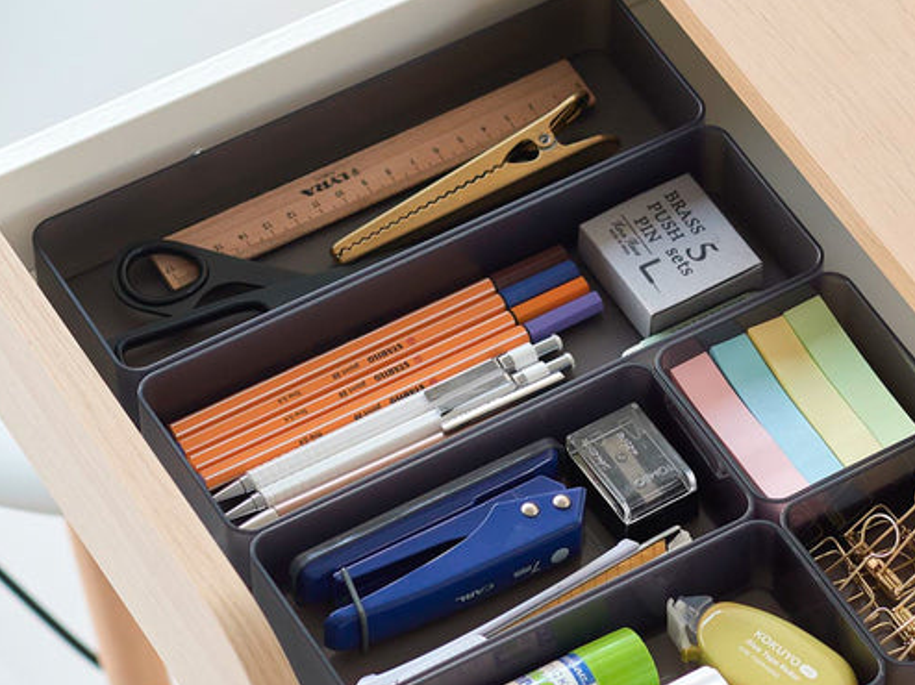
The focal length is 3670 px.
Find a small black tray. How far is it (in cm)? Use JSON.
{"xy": [456, 273], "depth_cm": 129.9}
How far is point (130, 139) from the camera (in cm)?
127.4
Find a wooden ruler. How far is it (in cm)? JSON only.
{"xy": [375, 173], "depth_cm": 132.0}
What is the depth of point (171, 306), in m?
1.29
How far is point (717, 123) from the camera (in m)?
1.35
